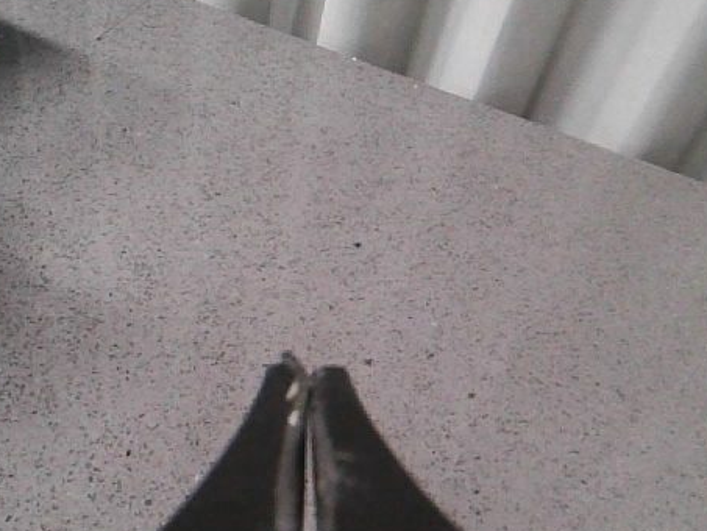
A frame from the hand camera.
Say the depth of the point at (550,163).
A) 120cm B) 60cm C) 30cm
B
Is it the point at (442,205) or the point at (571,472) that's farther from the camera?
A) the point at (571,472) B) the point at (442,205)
B
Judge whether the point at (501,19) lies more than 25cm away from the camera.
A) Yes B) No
A
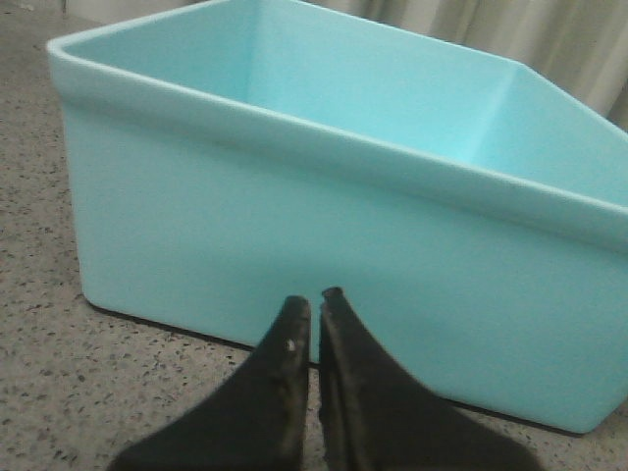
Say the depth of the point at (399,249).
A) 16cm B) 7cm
A
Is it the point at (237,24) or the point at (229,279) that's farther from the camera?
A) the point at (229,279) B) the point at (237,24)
B
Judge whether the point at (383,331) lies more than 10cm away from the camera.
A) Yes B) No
A
